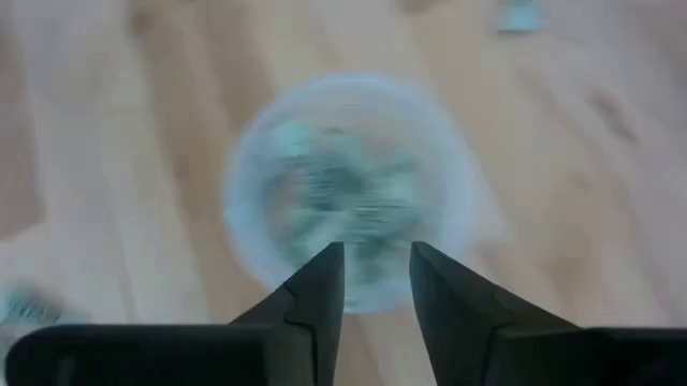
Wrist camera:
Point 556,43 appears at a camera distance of 0.21 m.
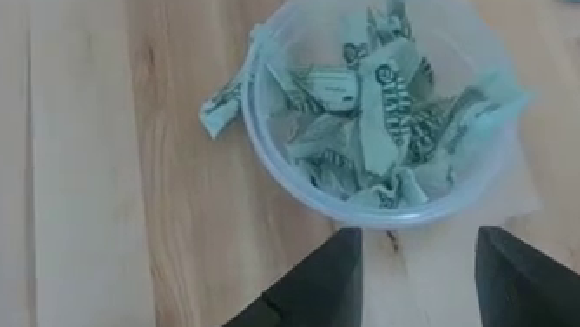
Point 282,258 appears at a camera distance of 0.24 m.
